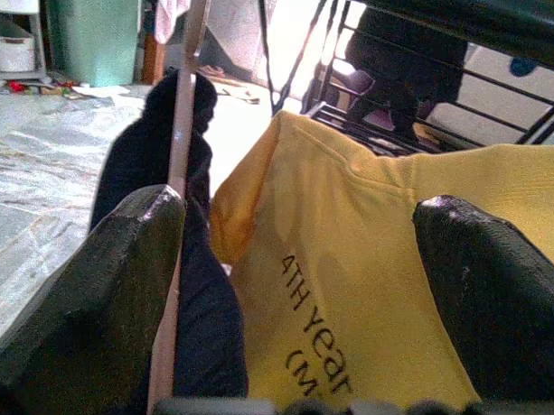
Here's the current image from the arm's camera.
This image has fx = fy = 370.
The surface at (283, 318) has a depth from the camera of 10.3 in.
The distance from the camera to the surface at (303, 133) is 11.0 in.
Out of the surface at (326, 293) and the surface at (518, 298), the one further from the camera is the surface at (326, 293).
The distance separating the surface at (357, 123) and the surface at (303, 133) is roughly 31.5 in.
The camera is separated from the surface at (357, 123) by 40.6 in.
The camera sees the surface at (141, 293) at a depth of 2.8 in.
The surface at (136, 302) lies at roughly 2.7 in from the camera.
